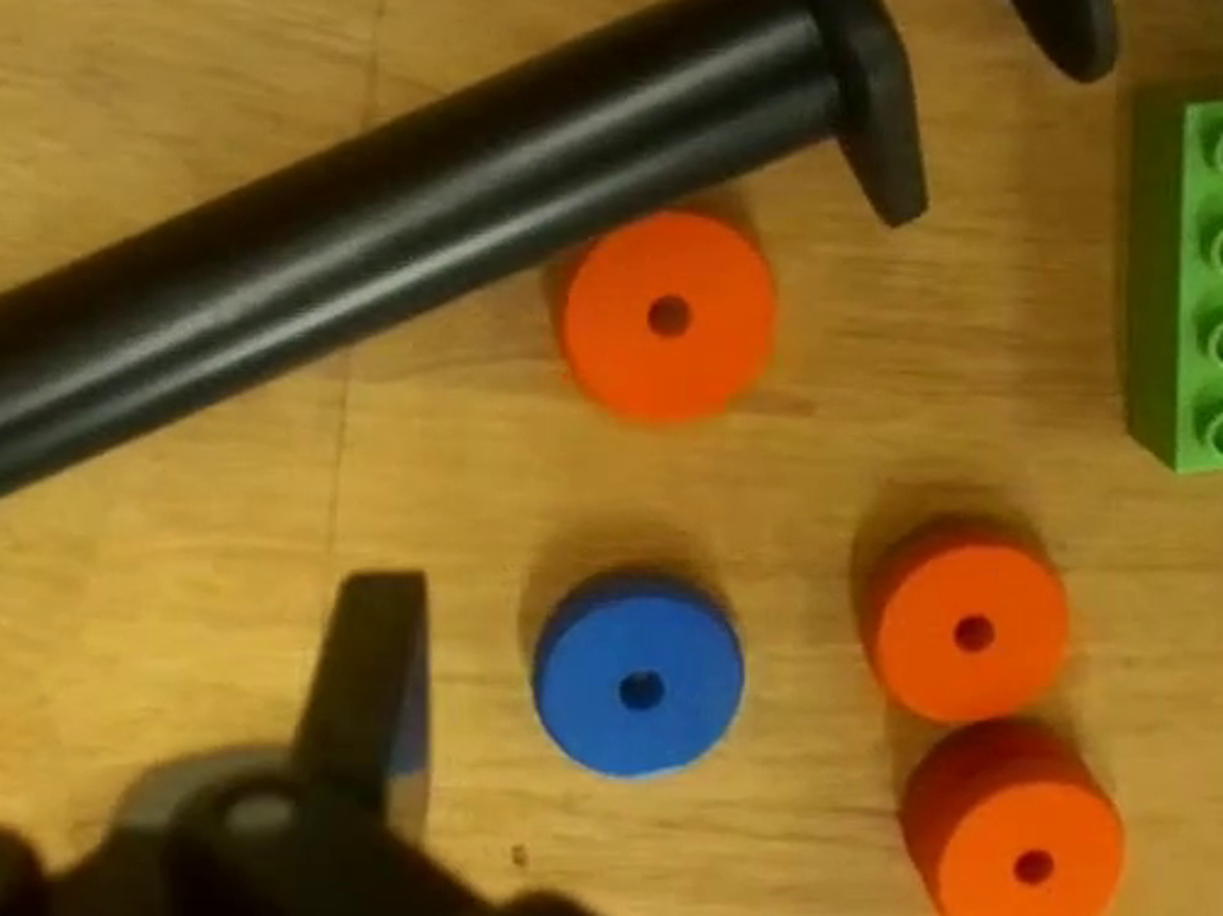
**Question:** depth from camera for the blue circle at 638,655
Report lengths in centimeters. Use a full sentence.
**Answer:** From the lens, the blue circle at 638,655 is about 31.0 centimeters away.

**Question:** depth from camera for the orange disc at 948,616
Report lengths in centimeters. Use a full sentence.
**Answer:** From the lens, the orange disc at 948,616 is about 31.6 centimeters away.

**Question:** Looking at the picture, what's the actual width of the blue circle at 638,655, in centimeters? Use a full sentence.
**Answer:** Measured across, the blue circle at 638,655 comes to 3.8 centimeters.

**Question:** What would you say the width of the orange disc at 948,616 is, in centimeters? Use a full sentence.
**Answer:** To fit around the orange disc at 948,616, the fingers should spread 3.6 centimeters.

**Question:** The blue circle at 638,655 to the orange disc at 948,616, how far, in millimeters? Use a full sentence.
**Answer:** The actual distance between the blue circle at 638,655 and the orange disc at 948,616 is close to 55 millimeters.

